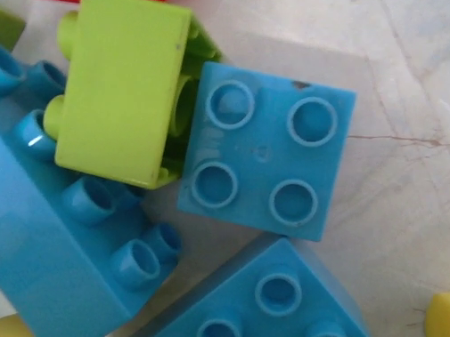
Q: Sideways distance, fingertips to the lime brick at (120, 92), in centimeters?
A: 2.5cm left.
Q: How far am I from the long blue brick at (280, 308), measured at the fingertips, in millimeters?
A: 21mm.
